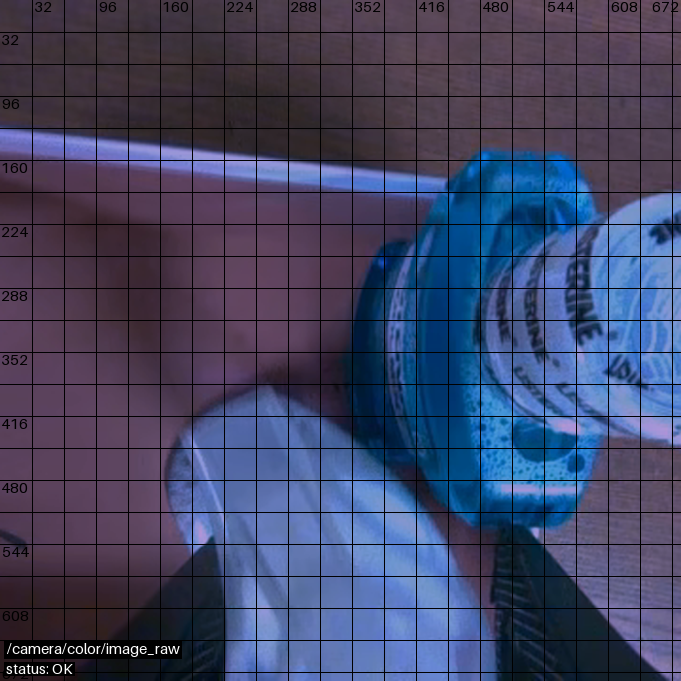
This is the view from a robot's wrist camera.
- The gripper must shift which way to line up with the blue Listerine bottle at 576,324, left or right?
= right
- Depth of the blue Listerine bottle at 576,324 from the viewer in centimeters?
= 7
